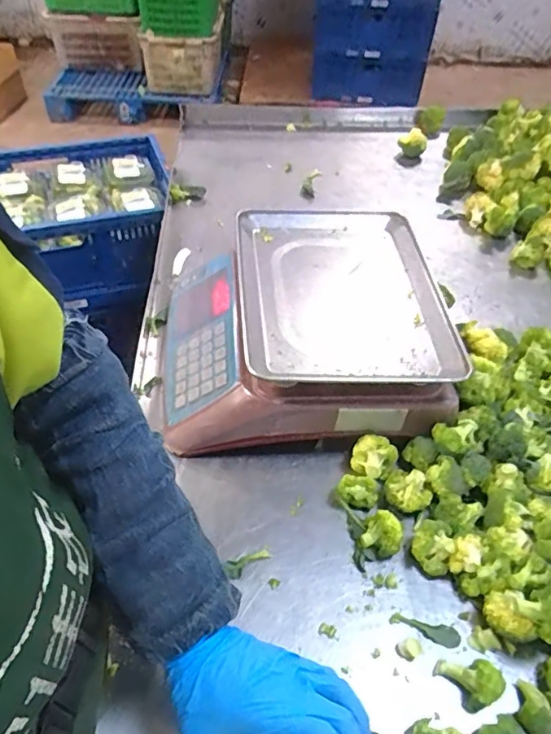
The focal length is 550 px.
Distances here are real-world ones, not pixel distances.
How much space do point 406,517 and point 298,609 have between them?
0.159 metres

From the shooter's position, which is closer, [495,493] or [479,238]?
[495,493]

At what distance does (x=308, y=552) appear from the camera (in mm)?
548

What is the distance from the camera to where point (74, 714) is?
0.334 m

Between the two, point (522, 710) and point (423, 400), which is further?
point (423, 400)

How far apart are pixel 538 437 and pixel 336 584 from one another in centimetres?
29.5

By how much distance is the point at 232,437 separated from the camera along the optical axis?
61.1cm

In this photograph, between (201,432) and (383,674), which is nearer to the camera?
(383,674)

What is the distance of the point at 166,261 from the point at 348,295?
13.65 inches

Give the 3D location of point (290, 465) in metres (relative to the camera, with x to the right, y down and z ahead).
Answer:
(0.016, 0.117, 0.632)

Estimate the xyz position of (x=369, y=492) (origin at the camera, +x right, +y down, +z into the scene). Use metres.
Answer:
(0.101, 0.138, 0.585)

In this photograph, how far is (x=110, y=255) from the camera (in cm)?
129.9

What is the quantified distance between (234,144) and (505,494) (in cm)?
102.8

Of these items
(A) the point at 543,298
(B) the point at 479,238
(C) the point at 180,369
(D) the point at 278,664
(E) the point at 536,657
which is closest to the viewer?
(D) the point at 278,664

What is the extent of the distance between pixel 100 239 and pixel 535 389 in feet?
3.240

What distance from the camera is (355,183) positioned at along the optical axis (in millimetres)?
1185

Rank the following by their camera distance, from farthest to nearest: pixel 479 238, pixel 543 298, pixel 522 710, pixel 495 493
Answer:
1. pixel 479 238
2. pixel 543 298
3. pixel 495 493
4. pixel 522 710

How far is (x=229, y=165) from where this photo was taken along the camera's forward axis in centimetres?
128.2

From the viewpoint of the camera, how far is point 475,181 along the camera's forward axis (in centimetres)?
117.7

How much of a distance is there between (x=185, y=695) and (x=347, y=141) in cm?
120.3

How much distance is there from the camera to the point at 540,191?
1.090 meters

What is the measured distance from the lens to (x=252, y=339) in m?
0.624

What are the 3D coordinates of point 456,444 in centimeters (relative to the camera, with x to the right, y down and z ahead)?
(19.4, 8.7, 59.8)
